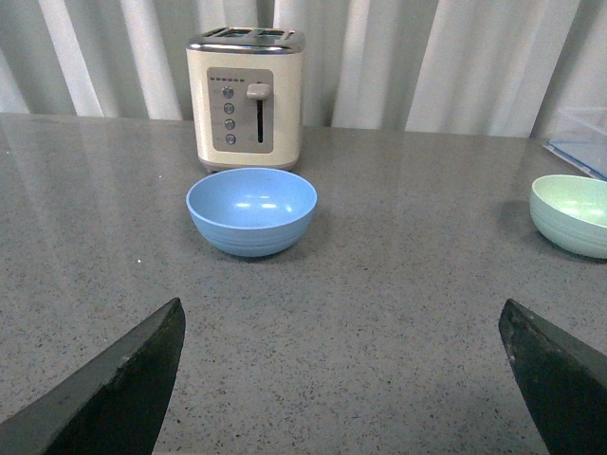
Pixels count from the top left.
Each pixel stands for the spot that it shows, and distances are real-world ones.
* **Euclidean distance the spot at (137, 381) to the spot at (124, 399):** 0.005 m
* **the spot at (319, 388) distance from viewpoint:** 0.266 m
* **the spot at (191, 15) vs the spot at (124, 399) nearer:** The spot at (124, 399)
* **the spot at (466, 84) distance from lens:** 0.753 m
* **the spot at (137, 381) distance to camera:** 0.076 m
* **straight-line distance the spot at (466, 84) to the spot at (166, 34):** 0.593 m
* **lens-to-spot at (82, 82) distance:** 0.755 m
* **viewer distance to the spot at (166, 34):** 0.713 m
